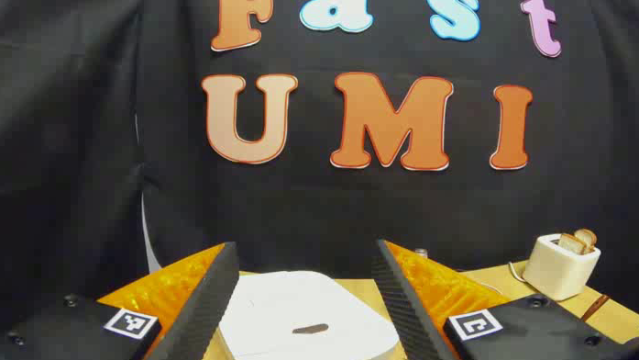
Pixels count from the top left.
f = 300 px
Would you say the point at <105, 40> lies more than 0.4 m from where the camera is?
1. Yes
2. No
=> 1
Would you say the point at <395, 65> lies more than 0.6 m from where the camera is?
1. Yes
2. No
=> 1
Would you say the point at <394, 67> lies more than 0.5 m from where the camera is?
1. Yes
2. No
=> 1
Would you say the point at <309, 79> lies more than 1.3 m from where the camera is?
1. No
2. Yes
=> 1
Would you say the point at <432, 4> lies more than 0.43 m from where the camera is?
1. Yes
2. No
=> 1
Would you say the point at <401, 154> lies more than 1.9 m from where the camera is?
1. Yes
2. No
=> 2
